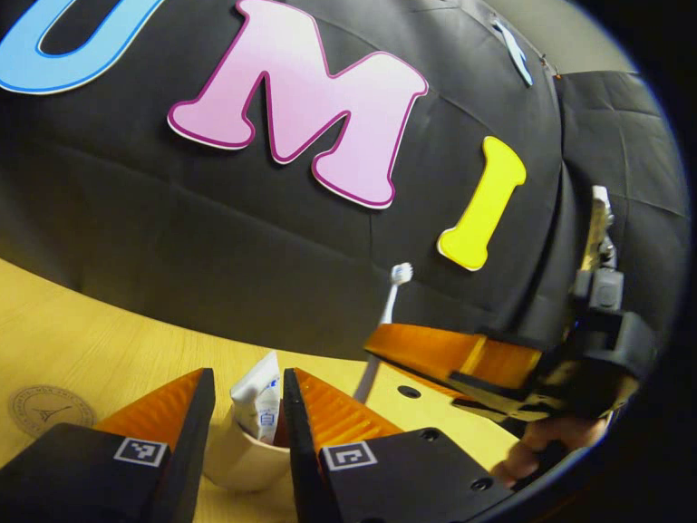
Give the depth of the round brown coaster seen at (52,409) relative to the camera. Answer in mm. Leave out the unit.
126
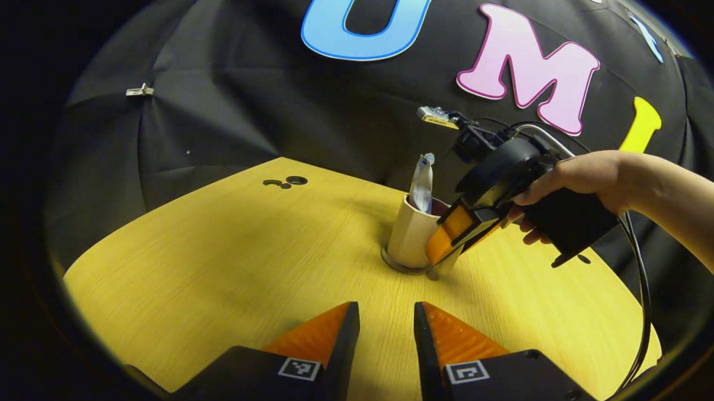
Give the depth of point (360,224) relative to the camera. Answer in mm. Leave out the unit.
441
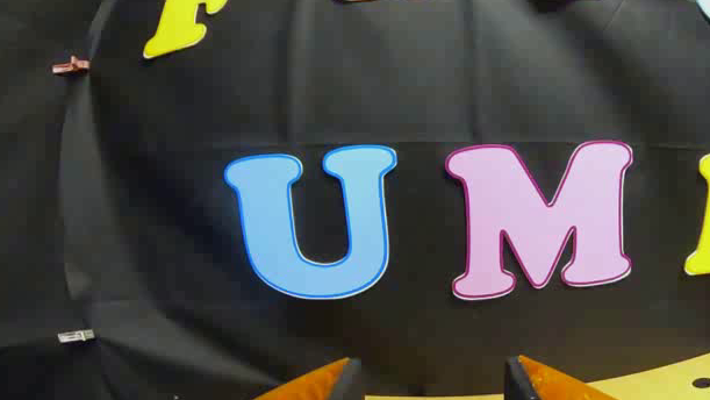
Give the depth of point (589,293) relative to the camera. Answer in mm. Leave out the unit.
591
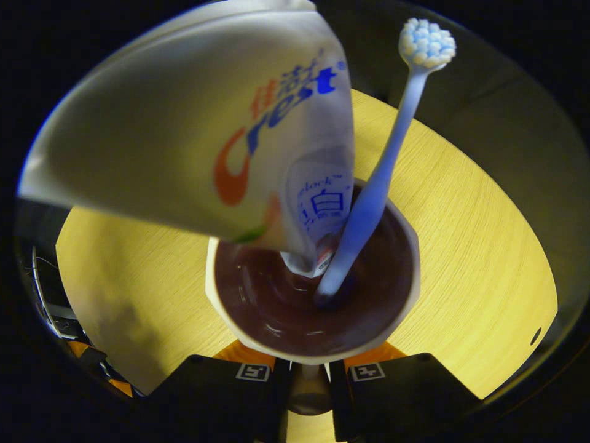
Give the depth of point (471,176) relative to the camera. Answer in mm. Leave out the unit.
188
